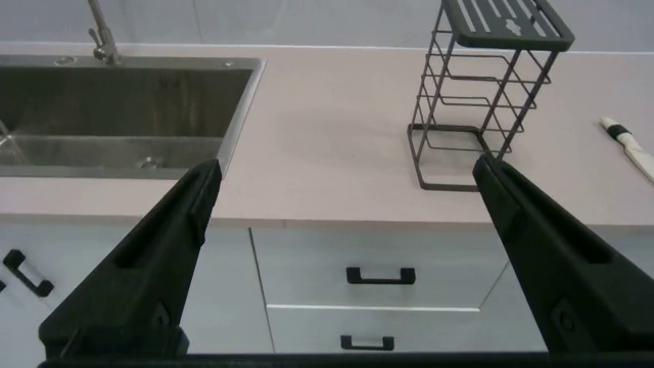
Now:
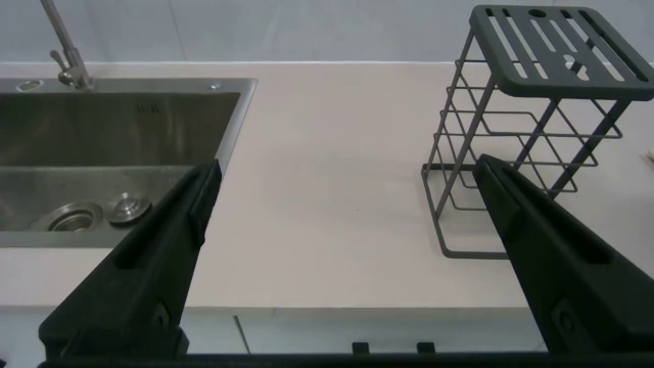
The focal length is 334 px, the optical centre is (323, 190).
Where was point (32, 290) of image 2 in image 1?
[91, 206]
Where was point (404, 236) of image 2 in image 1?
[389, 174]
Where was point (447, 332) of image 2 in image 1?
[424, 253]
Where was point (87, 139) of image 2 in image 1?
[114, 110]
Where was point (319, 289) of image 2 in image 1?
[320, 208]
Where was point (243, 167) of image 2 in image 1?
[257, 124]
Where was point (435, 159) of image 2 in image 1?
[417, 118]
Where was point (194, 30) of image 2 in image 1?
[211, 16]
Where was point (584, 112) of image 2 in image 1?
[551, 90]
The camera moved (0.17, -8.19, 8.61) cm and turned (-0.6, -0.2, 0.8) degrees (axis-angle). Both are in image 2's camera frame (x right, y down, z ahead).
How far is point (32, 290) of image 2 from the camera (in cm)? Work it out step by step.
Same point in image 1: (91, 206)
Lens distortion: small
With the camera's turn undone = (91, 206) rotated by (0.6, 0.2, -0.8) degrees = (93, 206)
Disparity in y = 206 - 290 = -84 px
Pixels from centre = 206 - 190 = 16 px
Depth = (focal length * move down - pixels from centre * move ahead) / disparity = (334 * (-8.19) - 16 * 8.61) / (-84) = (-2735.46 - 137.76) / (-84) = -2873.22 / (-84) = 34.2 cm
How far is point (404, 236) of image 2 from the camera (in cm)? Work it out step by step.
Same point in image 1: (389, 174)
Lens distortion: small
With the camera's turn undone = (389, 174) rotated by (0.6, 0.2, -0.8) degrees = (390, 170)
Disparity in y = 170 - 236 = -66 px
Pixels from centre = 170 - 190 = -20 px
Depth = (focal length * move down - pixels from centre * move ahead) / disparity = (334 * (-8.19) - (-20) * 8.61) / (-66) = (-2735.46 - (-172.2)) / (-66) = -2563.26 / (-66) = 38.8 cm
